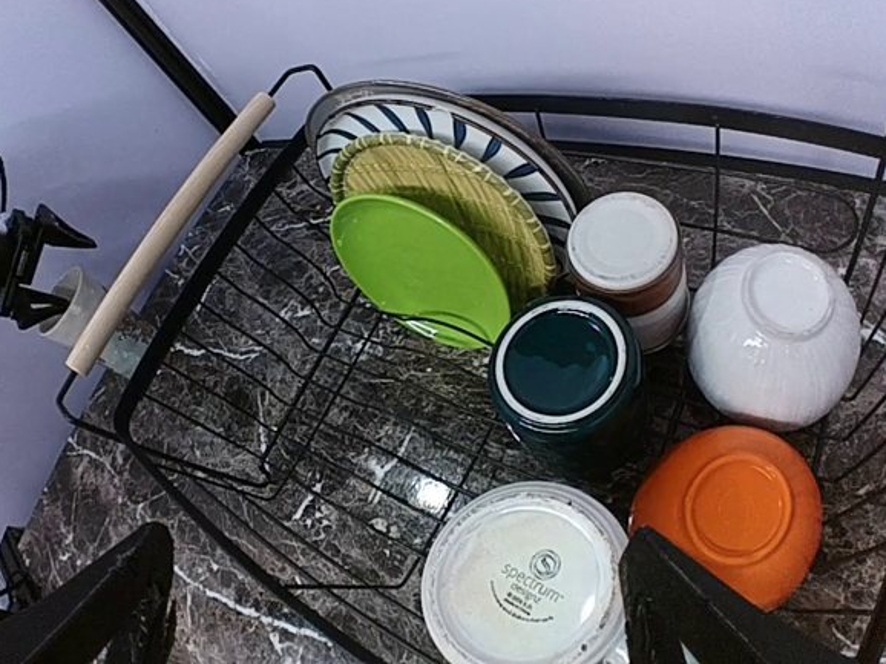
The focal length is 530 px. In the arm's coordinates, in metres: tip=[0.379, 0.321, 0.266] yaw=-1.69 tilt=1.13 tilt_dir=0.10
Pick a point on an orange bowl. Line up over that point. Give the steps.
Orange bowl: at (733, 496)
Spot straight below the gripper: (527, 590)
Gap right in the image ≈ 0.095 m
Gap up in the image ≈ 0.031 m
Image right, in the arm's axes = (cos(yaw), sin(yaw)) = (cos(-1.69), sin(-1.69)) = (-0.119, -0.993)
Image up, in the arm's axes = (-sin(yaw), cos(yaw)) = (0.993, -0.119)
Move = gap right × image right + gap up × image up = 0.095 × (-0.119, -0.993) + 0.031 × (0.993, -0.119) = (0.019, -0.098) m
Goal = tip + move = (0.379, 0.321) + (0.019, -0.098) = (0.398, 0.223) m
Distance to move = √(0.019² + (-0.098)²) = 0.100 m
Lined up to begin with (within 0.02 m)? 0.100 ≥ 0.02, so no
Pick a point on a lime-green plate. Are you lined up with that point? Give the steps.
Lime-green plate: at (408, 258)
Spot straight below the gripper: (527, 590)
Gap right in the image ≈ -0.071 m
Gap up in the image ≈ 0.235 m
Image right, in the arm's axes = (cos(yaw), sin(yaw)) = (cos(-1.69), sin(-1.69)) = (-0.119, -0.993)
Image up, in the arm's axes = (-sin(yaw), cos(yaw)) = (0.993, -0.119)
Move = gap right × image right + gap up × image up = -0.071 × (-0.119, -0.993) + 0.235 × (0.993, -0.119) = (0.242, 0.043) m
Goal = tip + move = (0.379, 0.321) + (0.242, 0.043) = (0.621, 0.364) m
Distance to move = √(0.242² + 0.043²) = 0.246 m
Lined up (within 0.02 m)? 0.246 ≥ 0.02, so no
